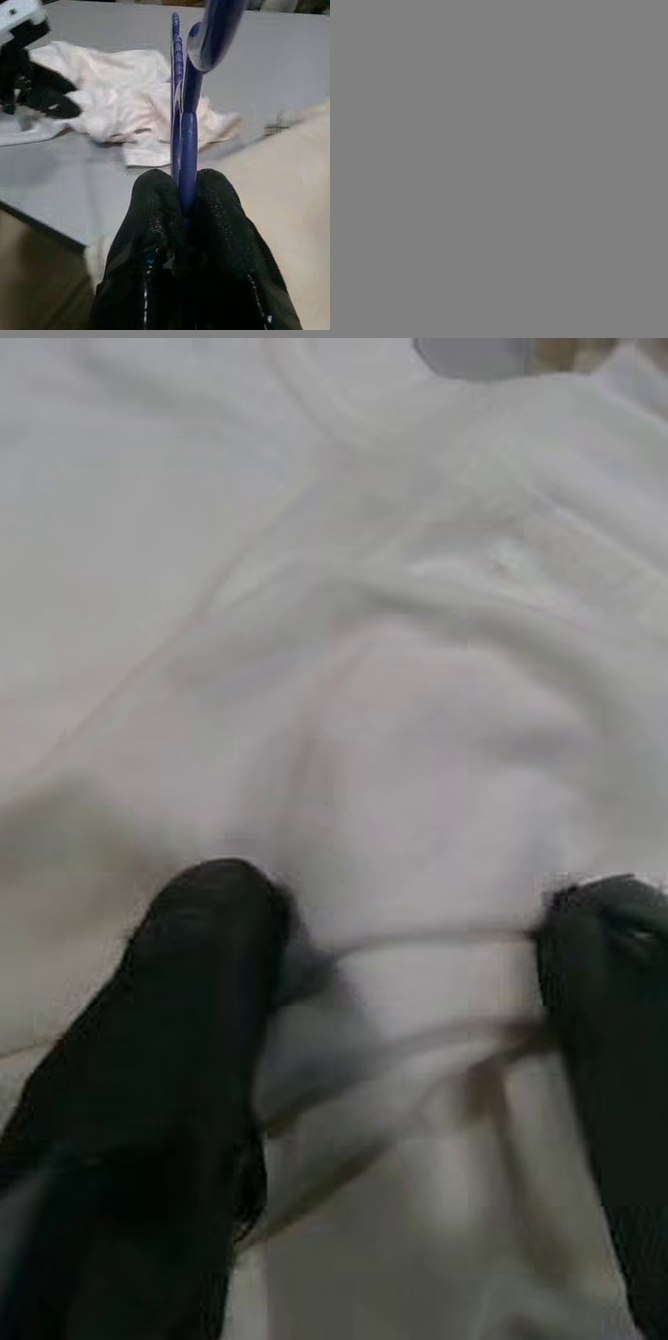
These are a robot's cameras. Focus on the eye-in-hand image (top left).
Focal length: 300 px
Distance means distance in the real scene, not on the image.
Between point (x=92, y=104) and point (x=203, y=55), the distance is 12.9 inches.
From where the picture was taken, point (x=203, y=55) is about 2.5 inches away.
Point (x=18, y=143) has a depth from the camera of 13.3 inches.
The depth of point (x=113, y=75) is 16.4 inches.
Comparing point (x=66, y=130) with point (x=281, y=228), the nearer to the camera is point (x=281, y=228).
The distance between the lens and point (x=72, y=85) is 14.8 inches.
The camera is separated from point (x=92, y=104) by 14.5 inches.
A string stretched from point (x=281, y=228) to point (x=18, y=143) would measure 11.7 inches.
